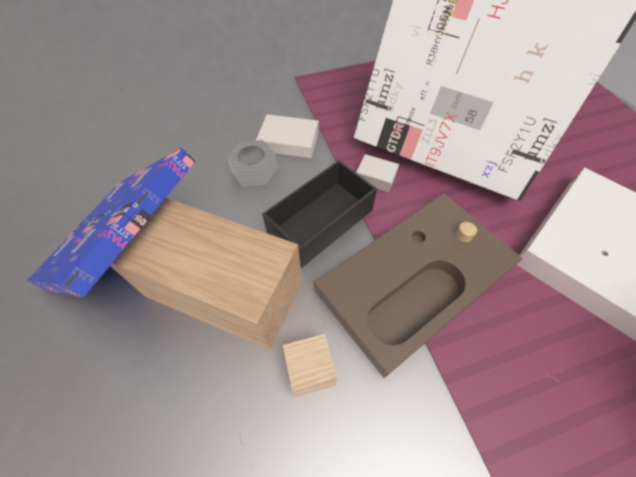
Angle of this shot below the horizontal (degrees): 58
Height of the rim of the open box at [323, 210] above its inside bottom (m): 0.028
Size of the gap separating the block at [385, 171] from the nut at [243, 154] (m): 0.076
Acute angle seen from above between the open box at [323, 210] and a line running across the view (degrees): 43
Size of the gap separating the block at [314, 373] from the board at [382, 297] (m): 0.018
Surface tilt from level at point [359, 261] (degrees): 0
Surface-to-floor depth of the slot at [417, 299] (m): 0.015
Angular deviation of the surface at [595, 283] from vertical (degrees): 90
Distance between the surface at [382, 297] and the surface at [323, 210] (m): 0.097
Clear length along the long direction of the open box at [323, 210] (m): 0.080
